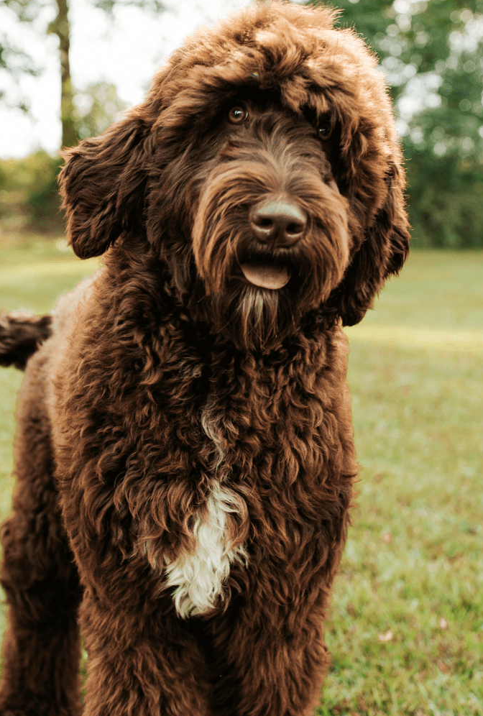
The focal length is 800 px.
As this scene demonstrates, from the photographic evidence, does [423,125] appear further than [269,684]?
Yes

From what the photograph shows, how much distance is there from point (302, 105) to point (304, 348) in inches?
24.6

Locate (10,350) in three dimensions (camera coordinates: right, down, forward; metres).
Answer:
(-0.95, -0.03, 3.25)

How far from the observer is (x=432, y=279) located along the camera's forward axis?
70.1ft

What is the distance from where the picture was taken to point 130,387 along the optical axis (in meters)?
2.14

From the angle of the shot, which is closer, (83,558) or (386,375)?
(83,558)

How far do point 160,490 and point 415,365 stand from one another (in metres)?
8.13

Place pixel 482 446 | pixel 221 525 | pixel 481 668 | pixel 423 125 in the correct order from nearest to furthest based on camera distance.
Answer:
pixel 221 525 < pixel 481 668 < pixel 482 446 < pixel 423 125

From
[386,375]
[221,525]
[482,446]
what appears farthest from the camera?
[386,375]

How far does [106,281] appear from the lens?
2.30 metres

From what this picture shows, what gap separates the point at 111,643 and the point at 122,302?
3.25 ft

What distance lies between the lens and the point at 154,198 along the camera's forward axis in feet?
6.98

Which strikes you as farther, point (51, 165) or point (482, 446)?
point (51, 165)

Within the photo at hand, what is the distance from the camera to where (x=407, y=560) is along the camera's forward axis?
447cm

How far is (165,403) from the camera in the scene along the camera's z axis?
6.93ft

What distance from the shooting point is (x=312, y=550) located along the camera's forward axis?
2270mm

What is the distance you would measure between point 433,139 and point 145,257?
26863 millimetres

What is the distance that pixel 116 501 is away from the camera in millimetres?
2140

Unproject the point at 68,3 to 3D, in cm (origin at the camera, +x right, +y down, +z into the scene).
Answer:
(-578, -1180, 2694)

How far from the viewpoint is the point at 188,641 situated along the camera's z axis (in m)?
2.31

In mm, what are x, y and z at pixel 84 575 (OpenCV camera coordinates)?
(-467, 647, 2342)

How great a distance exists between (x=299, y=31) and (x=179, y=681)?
1843mm

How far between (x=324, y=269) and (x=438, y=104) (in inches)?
1061
